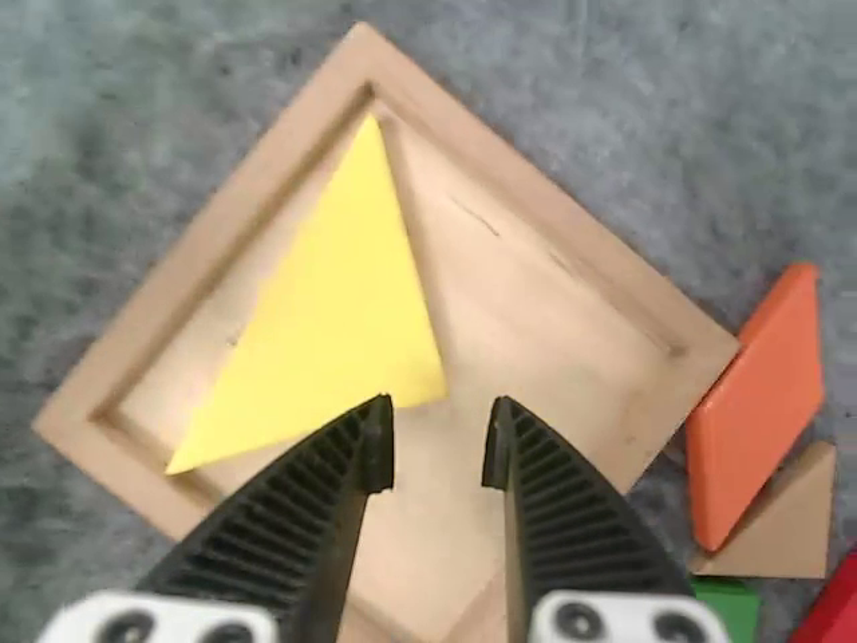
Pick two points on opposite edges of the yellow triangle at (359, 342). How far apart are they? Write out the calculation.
Actual size ≈ 5.2 cm
Opposite edges: (261, 289), (445, 389)
Apparent size = √((445 − 261)² + (389 − 289)²) = 209 px
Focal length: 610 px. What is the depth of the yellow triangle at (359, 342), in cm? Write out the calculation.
Depth = focal length × actual size ÷ apparent size = 610 × 5.2 ÷ 209 = 15.2 cm
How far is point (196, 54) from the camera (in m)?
0.153
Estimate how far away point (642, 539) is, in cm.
8.8
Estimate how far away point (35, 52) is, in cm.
15.1
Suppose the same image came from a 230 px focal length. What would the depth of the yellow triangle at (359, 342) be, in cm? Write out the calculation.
Depth = focal length × actual size ÷ apparent size = 230 × 5.2 ÷ 209 = 5.7 cm
